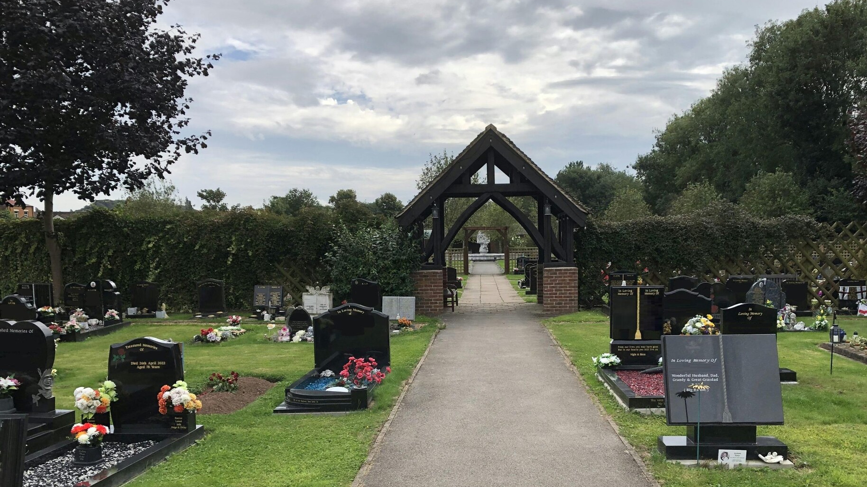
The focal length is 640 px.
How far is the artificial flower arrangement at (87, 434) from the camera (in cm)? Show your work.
Endpoints: (71, 428), (108, 433)
Physical span ≈ 40.5 cm
Span in pixels = sqrt((108 - 71)^2 + (433 - 428)^2) = 37 px
Depth = focal length * physical span / span in pixels = 640 * 40.5 / 37 = 700.5 cm
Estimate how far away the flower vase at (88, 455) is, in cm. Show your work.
Endpoints: (73, 457), (102, 457)
Physical span ≈ 31.7 cm
Span in pixels = 102 - 73 = 29 px
Depth = focal length * physical span / span in pixels = 640 * 31.7 / 29 = 699.6 cm
